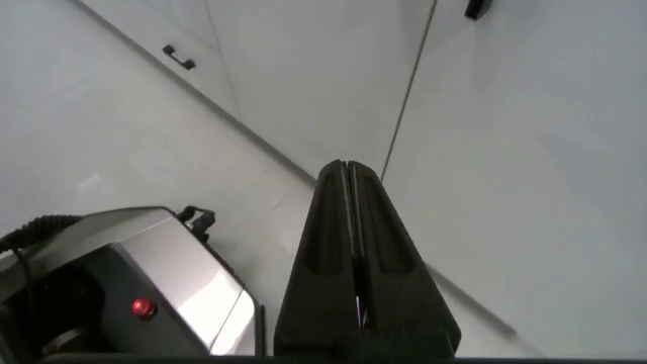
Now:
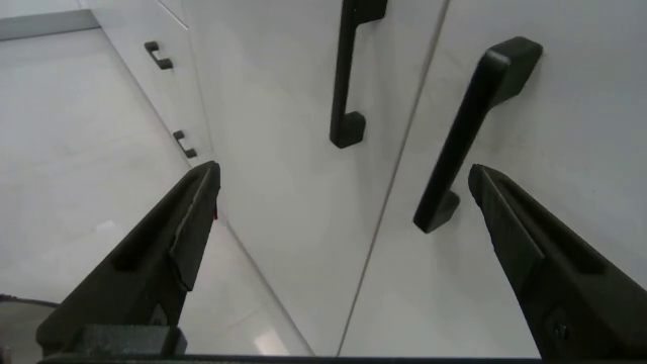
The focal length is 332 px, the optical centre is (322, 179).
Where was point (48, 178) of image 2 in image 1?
[46, 128]
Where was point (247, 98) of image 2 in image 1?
out of view
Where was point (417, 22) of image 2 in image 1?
out of view
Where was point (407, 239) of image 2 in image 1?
[453, 33]
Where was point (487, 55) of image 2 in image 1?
out of view
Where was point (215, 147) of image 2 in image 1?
[225, 41]
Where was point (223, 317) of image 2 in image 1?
[266, 201]
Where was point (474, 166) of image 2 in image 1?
out of view
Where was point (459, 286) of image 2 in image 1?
[497, 52]
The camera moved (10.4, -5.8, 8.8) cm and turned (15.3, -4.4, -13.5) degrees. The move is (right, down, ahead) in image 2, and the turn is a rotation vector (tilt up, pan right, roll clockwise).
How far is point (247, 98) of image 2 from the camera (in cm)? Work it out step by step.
In image 1: out of view, so can't triangulate
Estimated depth: about 38.2 cm
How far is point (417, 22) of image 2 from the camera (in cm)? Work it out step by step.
In image 1: out of view, so can't triangulate
Estimated depth: about 16.0 cm
